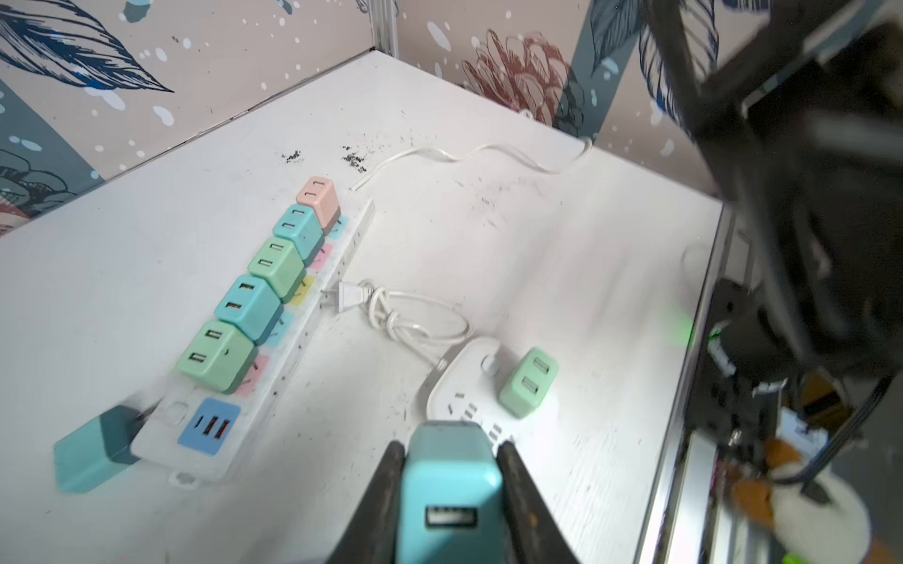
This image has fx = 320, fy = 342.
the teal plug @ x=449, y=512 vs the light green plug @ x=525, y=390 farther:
The light green plug
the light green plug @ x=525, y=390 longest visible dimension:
5 cm
